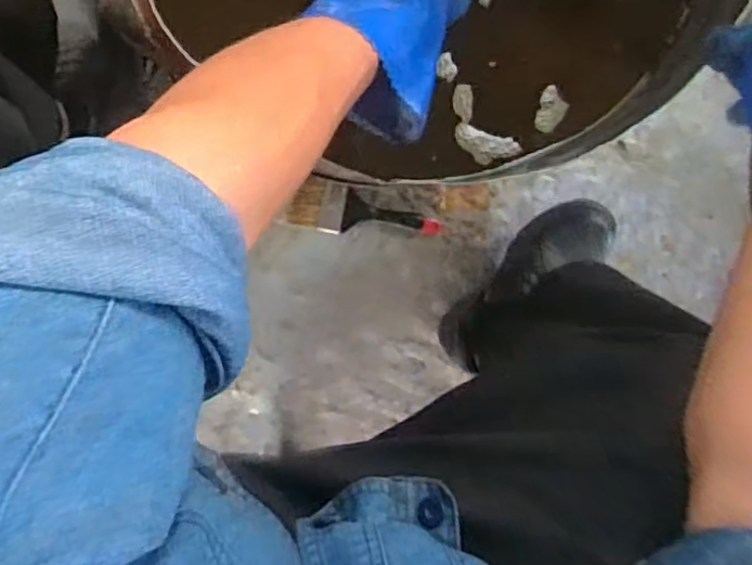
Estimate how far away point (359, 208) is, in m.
0.874
